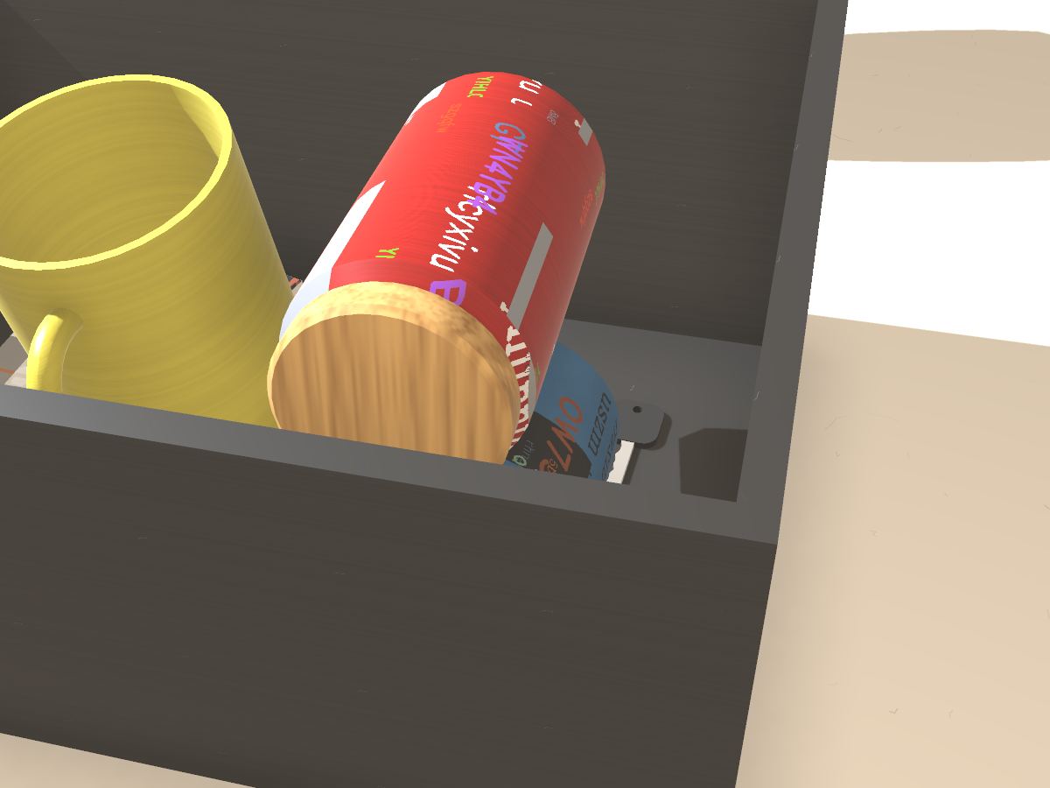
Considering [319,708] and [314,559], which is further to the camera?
[319,708]

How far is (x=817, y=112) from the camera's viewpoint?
41.6cm

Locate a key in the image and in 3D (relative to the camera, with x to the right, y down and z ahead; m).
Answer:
(634, 432), at (0.045, 0.016, 0.544)

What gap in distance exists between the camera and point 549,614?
13.07 inches

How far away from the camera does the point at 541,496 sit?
0.305 metres

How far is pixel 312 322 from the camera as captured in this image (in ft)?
1.151

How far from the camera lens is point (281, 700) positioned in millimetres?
395

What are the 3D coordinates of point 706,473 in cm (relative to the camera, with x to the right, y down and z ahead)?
(7.3, 3.2, 53.2)

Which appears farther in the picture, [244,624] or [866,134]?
[866,134]

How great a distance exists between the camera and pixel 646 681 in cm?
34.3

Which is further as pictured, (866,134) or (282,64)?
(866,134)

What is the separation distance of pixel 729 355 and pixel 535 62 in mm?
157

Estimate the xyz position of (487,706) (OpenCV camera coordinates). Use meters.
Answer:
(-0.010, 0.088, 0.370)

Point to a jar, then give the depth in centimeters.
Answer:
[446,277], 35.6 centimeters

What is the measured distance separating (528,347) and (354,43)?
0.214 meters

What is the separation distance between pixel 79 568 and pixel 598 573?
15.3 centimetres

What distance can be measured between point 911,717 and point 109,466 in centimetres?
28.3

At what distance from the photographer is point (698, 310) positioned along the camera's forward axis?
0.579m

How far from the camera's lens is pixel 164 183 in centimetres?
47.1
